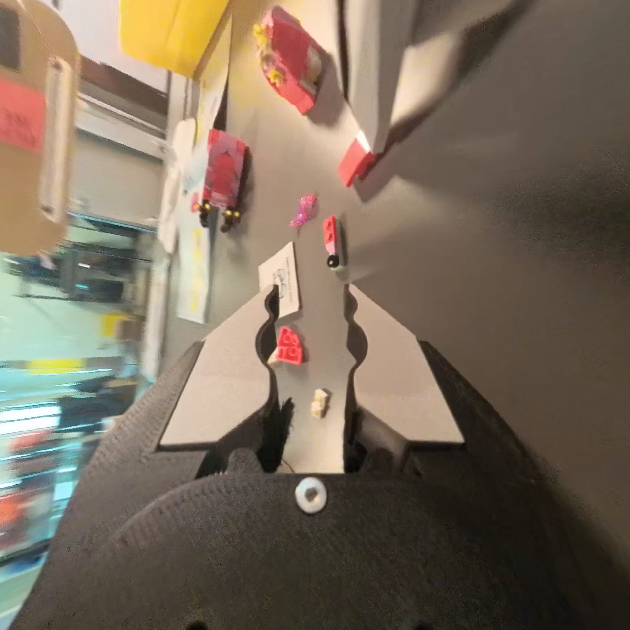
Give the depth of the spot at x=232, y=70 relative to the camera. 319 millimetres.
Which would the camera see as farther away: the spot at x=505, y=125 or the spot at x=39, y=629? The spot at x=505, y=125.
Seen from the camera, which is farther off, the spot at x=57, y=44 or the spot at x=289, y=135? The spot at x=57, y=44.
